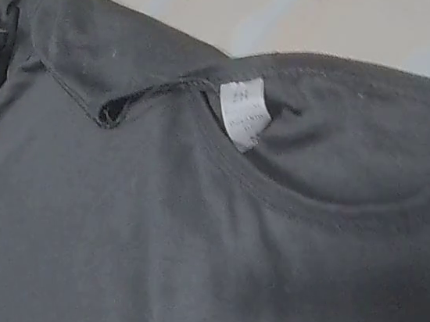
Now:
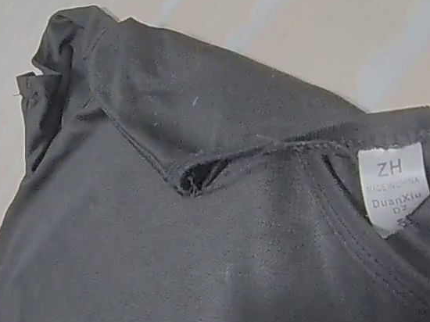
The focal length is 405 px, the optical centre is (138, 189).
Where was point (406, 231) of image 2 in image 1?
[258, 146]
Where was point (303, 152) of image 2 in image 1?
[186, 89]
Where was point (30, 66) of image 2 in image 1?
out of view
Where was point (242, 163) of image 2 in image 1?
[146, 100]
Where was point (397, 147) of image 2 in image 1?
[245, 81]
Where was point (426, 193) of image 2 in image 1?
[267, 115]
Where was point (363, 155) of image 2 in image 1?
[222, 88]
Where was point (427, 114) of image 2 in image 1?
[267, 58]
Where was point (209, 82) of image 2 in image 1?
[126, 38]
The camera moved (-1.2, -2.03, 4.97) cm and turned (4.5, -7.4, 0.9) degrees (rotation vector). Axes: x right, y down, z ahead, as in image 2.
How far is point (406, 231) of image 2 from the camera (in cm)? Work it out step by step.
Same point in image 1: (258, 146)
Lens distortion: too large to triangulate
Depth by eye ≈ 11.2 cm
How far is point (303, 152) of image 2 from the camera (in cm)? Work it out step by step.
Same point in image 1: (186, 89)
Lens distortion: too large to triangulate
Depth by eye ≈ 14.5 cm
